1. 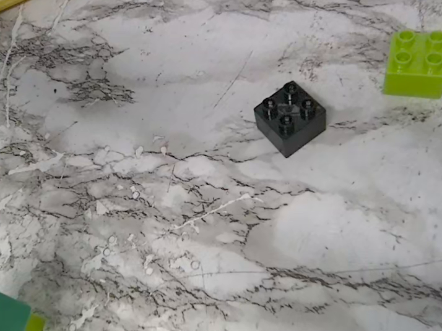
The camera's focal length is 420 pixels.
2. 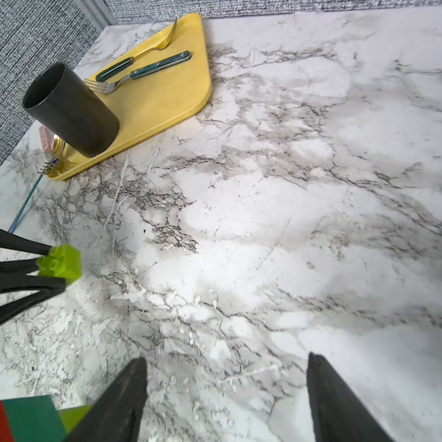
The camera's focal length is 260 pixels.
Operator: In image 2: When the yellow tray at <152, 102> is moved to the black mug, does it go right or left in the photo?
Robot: Left.
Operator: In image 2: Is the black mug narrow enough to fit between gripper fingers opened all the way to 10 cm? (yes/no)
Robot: Yes.
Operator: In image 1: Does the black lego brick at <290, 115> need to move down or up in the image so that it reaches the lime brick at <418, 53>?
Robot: Up.
